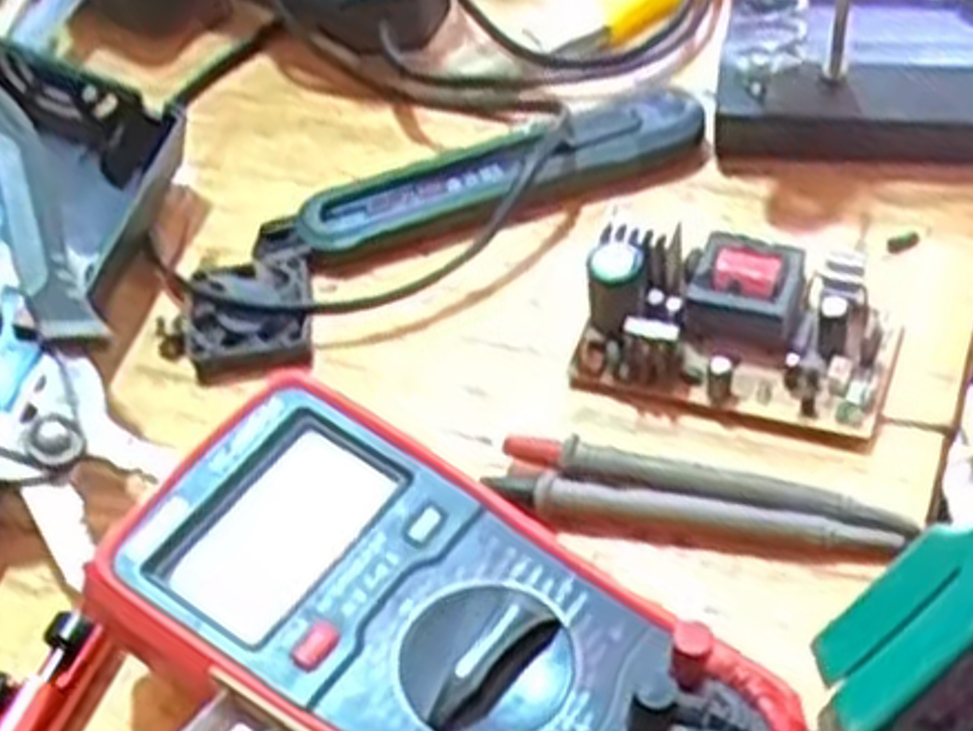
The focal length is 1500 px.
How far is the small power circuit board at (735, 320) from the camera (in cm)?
47.9
